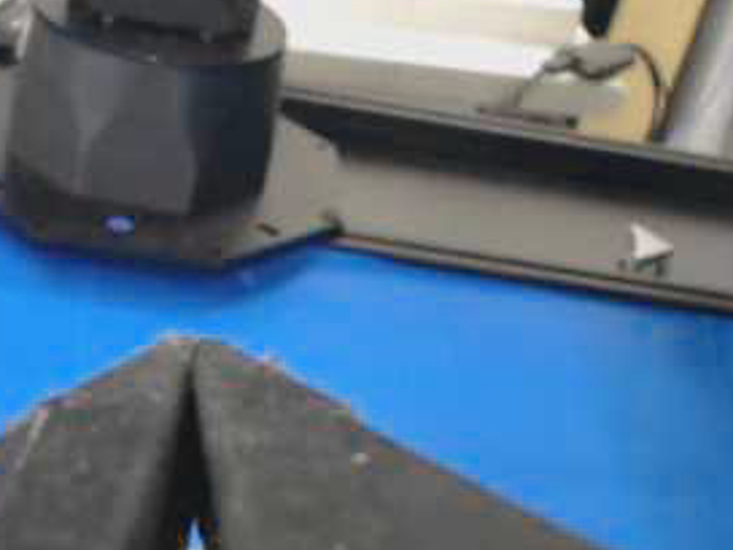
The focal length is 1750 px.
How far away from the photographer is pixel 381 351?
0.726 meters

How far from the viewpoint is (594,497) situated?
663 mm

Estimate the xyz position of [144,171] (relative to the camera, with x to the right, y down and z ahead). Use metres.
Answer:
(-0.094, -0.044, 0.739)

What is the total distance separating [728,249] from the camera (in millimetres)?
883

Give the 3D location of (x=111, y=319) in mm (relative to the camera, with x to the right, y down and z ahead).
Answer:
(-103, 18, 703)

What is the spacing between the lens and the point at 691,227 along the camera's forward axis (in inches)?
35.35

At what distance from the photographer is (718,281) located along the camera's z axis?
2.795ft

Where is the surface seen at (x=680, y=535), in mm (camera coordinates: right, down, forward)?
(115, 95, 652)

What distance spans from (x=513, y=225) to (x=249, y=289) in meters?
0.171

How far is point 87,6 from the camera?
711mm

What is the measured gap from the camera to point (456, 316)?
0.762m

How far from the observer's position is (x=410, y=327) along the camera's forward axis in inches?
29.36

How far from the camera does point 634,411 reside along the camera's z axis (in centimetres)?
72.1

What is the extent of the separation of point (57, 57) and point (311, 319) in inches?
5.98
